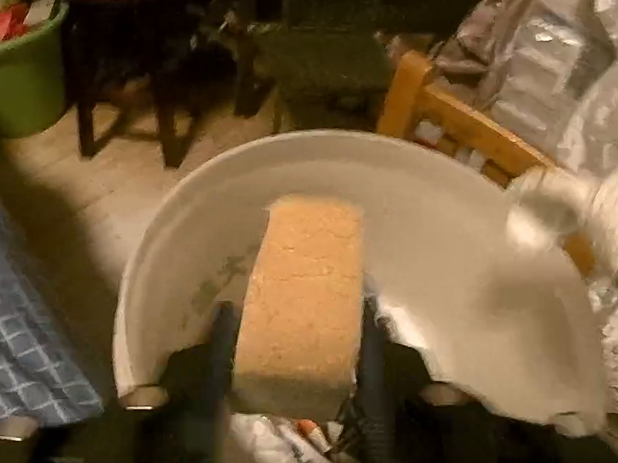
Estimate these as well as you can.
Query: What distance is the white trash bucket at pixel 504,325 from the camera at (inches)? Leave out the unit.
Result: 10.2
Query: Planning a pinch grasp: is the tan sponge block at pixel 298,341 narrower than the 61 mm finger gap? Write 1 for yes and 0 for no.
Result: 1
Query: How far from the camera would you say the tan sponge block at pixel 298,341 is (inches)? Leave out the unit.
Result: 3.4
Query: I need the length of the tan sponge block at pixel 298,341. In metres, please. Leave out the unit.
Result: 0.056
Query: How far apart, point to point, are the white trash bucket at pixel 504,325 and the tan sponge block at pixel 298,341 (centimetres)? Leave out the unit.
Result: 22.6
